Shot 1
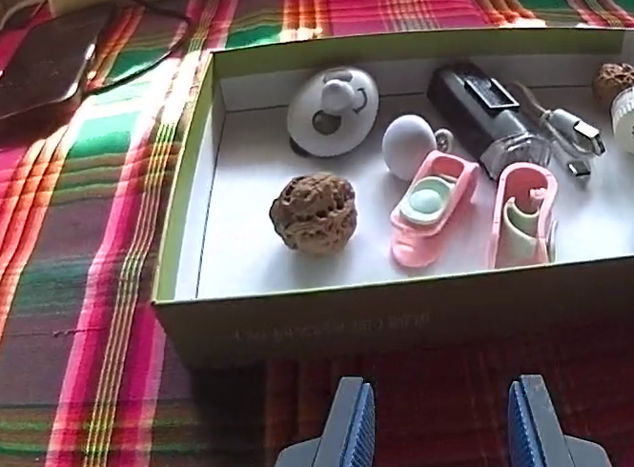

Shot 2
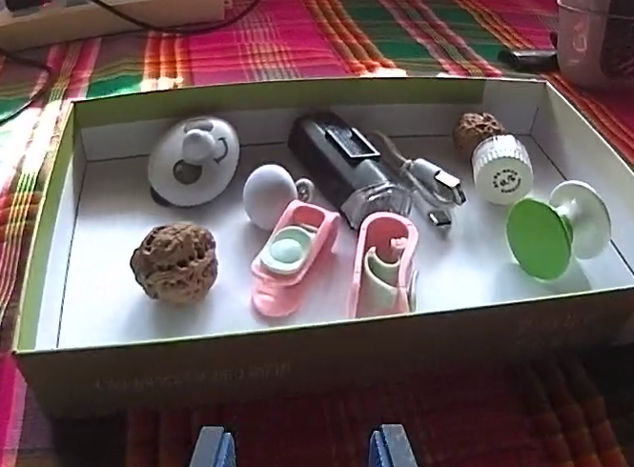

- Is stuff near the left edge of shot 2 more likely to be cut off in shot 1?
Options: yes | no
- no
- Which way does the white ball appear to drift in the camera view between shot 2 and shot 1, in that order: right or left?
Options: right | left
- right
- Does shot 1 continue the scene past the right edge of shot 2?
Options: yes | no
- no
